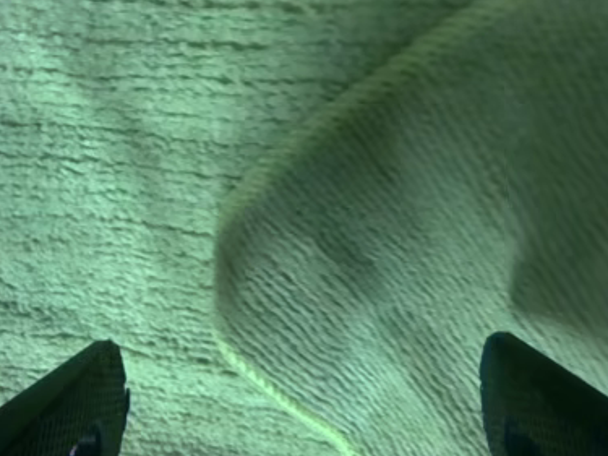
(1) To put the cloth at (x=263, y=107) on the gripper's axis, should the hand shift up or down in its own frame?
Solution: Up.
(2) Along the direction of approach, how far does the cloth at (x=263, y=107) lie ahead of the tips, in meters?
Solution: 0.036 m.
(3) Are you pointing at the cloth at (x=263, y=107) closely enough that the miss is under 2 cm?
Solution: no
